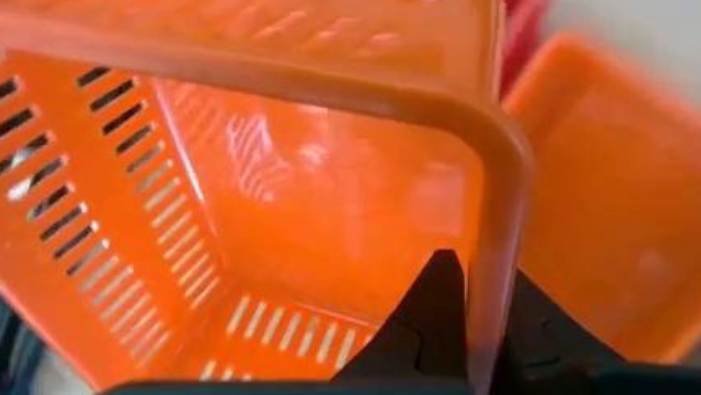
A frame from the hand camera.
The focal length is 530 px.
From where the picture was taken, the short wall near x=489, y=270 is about 68 mm away.
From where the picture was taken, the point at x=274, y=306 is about 216 mm away.
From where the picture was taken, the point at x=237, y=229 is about 207 mm away.
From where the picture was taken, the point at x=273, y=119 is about 172 mm away.
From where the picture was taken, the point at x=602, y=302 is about 256 mm away.
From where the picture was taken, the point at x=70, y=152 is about 166 mm away.
